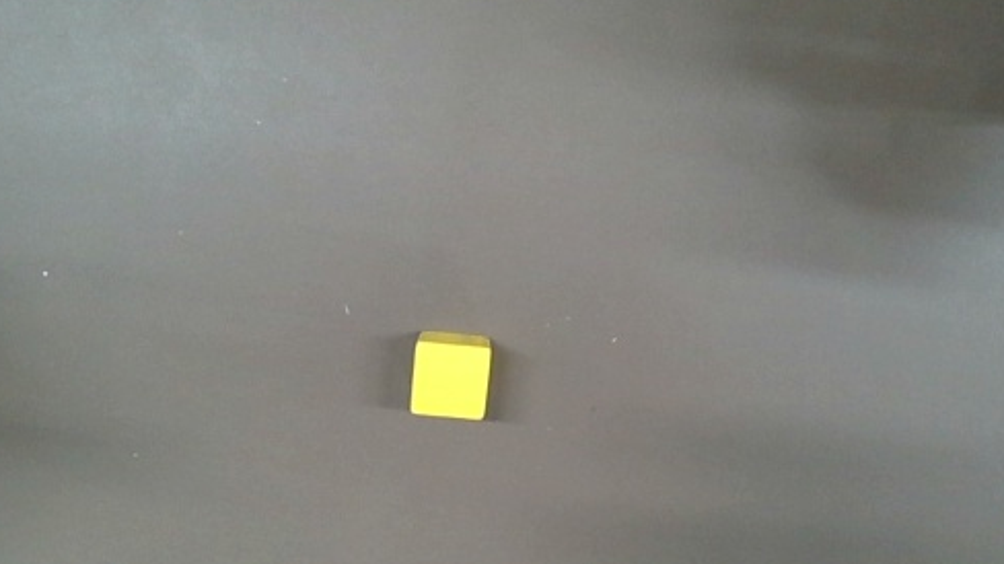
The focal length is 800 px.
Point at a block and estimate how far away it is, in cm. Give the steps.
Location: (453, 363)
Endpoints: (447, 416), (454, 334)
Size in pixels = √((454 − 447)² + (416 − 334)²) = 82 px
True size ≈ 5.5 cm
Depth = focal length × true size ÷ size in pixels = 800 × 5.5 ÷ 82 = 53.7 cm
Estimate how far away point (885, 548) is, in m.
0.586
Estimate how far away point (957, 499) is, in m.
0.577
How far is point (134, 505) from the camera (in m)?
0.604
